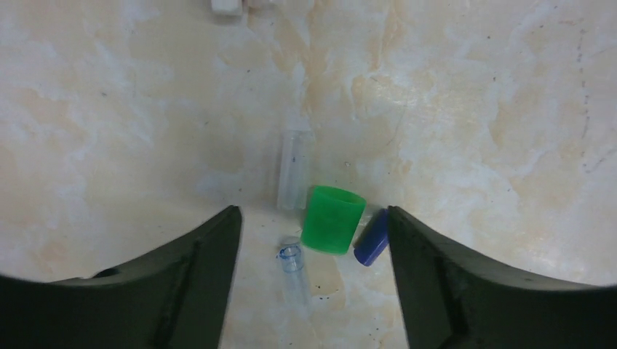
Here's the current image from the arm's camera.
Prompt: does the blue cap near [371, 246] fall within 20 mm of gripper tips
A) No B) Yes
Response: A

